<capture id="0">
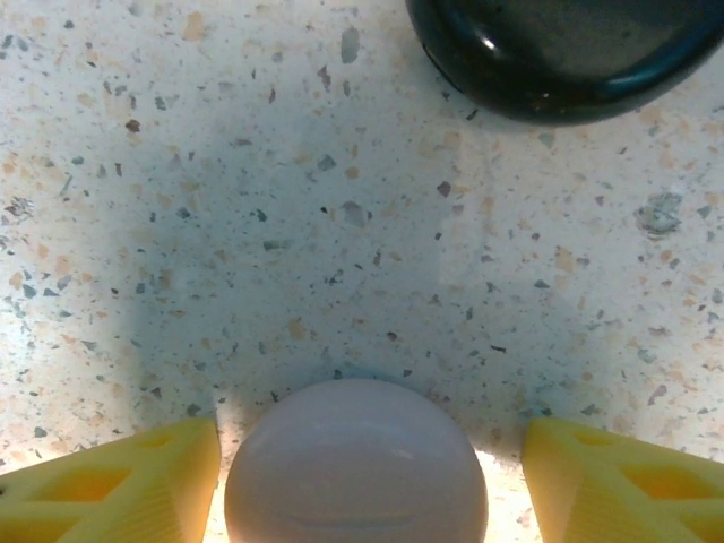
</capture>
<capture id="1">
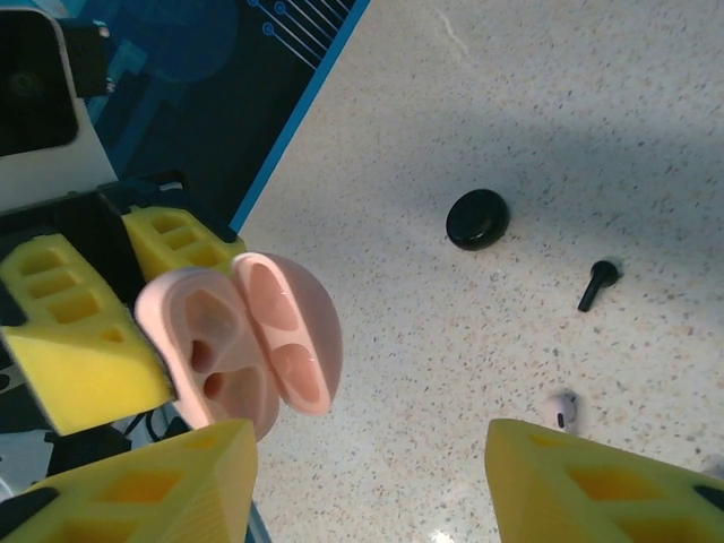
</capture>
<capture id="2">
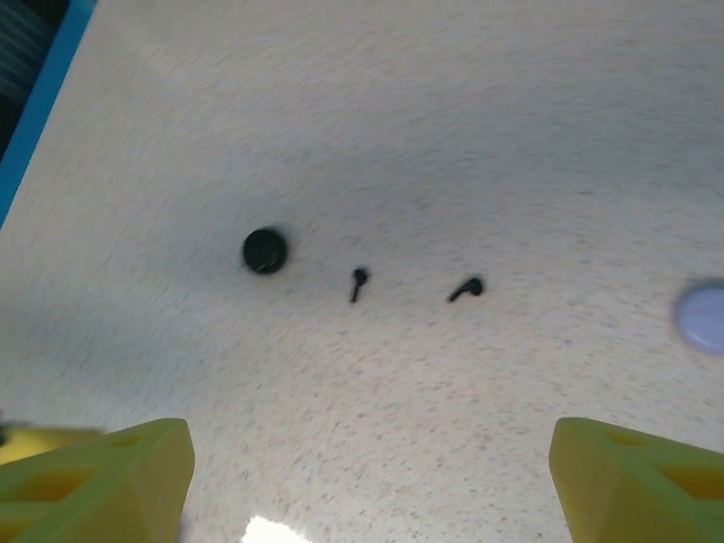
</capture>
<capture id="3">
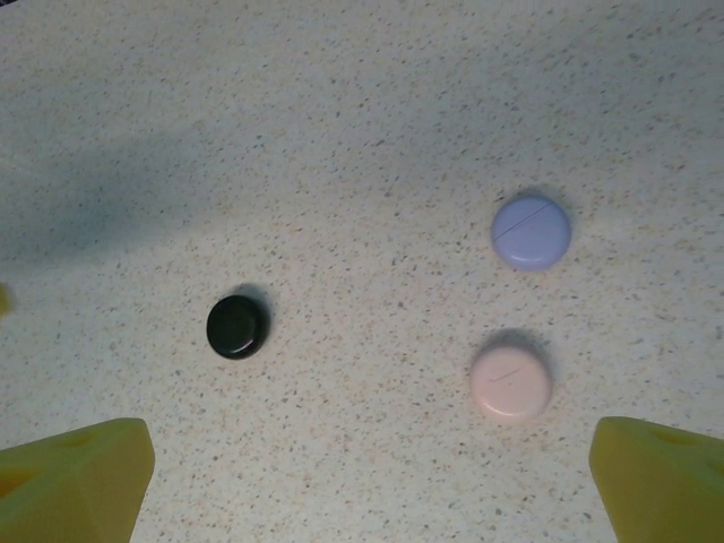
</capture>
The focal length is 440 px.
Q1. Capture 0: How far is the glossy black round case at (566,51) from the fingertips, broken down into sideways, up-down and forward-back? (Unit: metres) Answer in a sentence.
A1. Seen from the gripper's frame, the fingertips reach the glossy black round case at (566,51) by moving 0.025 meters right, 0.073 meters up and 0.003 meters back.

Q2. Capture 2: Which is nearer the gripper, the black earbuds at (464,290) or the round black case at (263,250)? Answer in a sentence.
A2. Of the black earbuds at (464,290) and the round black case at (263,250), the fingertips are closer to the black earbuds.

